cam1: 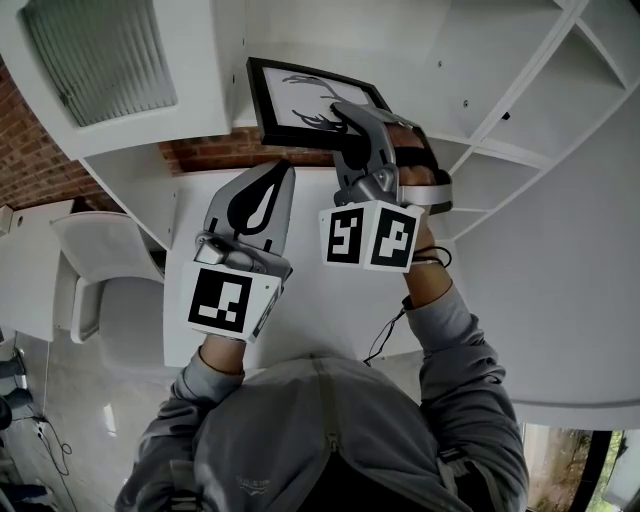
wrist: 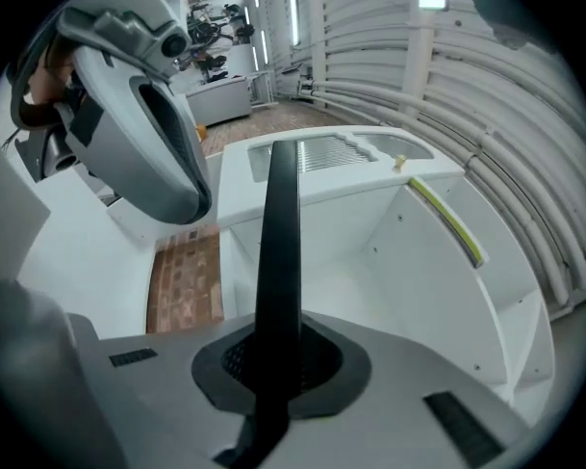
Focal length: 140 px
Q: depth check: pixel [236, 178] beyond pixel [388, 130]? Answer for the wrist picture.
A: No
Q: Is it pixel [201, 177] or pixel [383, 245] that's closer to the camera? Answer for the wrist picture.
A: Pixel [201, 177]
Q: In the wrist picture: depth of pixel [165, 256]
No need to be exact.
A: 0.53m
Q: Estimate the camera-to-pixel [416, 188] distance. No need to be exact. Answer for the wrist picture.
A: 0.21m
